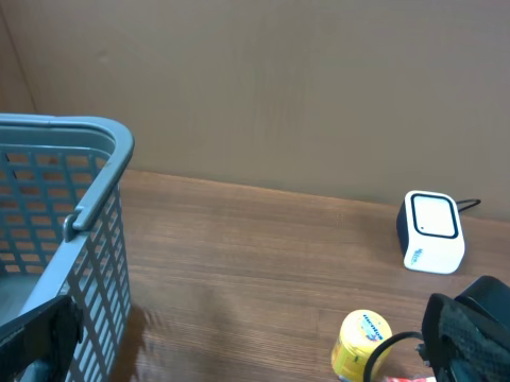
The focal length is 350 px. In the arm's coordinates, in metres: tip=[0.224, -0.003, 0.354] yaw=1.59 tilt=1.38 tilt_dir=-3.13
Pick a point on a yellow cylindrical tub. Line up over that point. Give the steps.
Yellow cylindrical tub: at (360, 342)
Spot straight below the gripper: below the picture
Offset right in the picture: about 0.136 m
Offset up in the picture: about 0.147 m
Picture right, in the arm's axes = (cos(yaw), sin(yaw)) = (cos(1.59), sin(1.59)) = (-0.019, 1.000)
Picture up, in the arm's axes = (-sin(yaw), cos(yaw)) = (-1.000, -0.019)
Move = offset right * picture right + offset up * picture up = 0.136 * (-0.019, 1.000) + 0.147 * (-1.000, -0.019) = (-0.150, 0.133) m
Target = tip + move = (0.224, -0.003) + (-0.150, 0.133) = (0.074, 0.130) m
Distance to move = sqrt((-0.150)^2 + 0.133^2) = 0.200 m
Lined up before the move (within 0.02 m)? 0.200 >= 0.02, so no
